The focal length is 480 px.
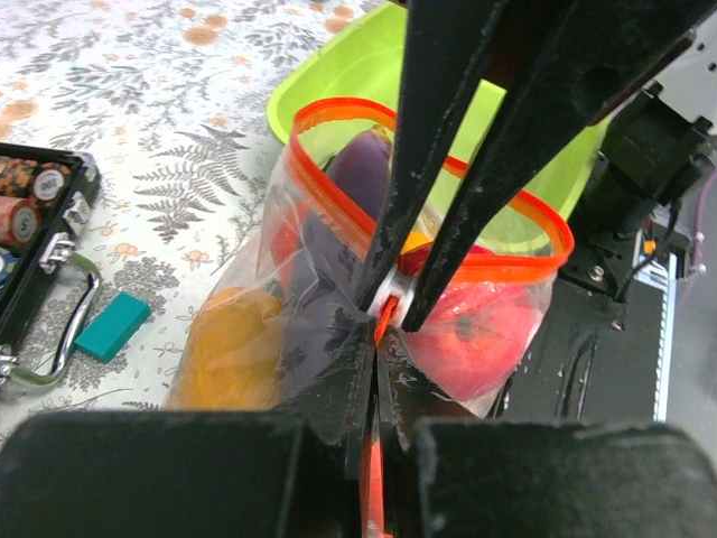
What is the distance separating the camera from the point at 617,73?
0.265 feet

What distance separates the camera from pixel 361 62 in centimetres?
54.2

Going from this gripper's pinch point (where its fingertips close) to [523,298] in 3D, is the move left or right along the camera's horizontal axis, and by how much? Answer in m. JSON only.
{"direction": "right", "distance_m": 0.058}

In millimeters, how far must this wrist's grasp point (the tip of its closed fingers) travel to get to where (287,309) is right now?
35

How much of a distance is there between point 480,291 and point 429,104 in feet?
0.28

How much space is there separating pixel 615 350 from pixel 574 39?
0.40 m

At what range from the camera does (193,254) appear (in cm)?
42.3

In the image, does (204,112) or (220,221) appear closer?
(220,221)

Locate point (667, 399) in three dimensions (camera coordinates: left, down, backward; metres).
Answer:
(-0.260, 0.110, -0.389)

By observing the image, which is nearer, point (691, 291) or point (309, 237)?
point (309, 237)

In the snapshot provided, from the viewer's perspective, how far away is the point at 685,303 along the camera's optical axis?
45.1cm

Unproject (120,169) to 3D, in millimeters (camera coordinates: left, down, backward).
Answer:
(226, -94, -468)

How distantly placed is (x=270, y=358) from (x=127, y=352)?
0.812 ft

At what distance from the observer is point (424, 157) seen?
4.09 inches

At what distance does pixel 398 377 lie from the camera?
98mm

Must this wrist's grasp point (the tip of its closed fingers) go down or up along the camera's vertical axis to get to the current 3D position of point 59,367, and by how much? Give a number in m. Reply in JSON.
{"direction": "down", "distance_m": 0.049}

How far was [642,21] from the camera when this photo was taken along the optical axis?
7.3 cm

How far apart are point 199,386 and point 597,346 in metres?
0.35

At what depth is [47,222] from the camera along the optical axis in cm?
37.8

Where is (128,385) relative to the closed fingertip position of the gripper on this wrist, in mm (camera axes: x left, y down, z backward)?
(171, 63, -204)

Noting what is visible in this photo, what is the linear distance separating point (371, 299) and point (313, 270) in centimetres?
3.7

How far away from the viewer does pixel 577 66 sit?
8.2cm

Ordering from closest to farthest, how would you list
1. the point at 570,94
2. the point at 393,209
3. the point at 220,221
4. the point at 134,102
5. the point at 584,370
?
the point at 570,94, the point at 393,209, the point at 584,370, the point at 220,221, the point at 134,102

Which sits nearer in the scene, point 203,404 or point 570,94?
point 570,94

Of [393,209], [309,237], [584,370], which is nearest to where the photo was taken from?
[393,209]

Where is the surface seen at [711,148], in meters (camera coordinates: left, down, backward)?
(-0.285, -0.097, -0.372)

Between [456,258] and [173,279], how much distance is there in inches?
13.40
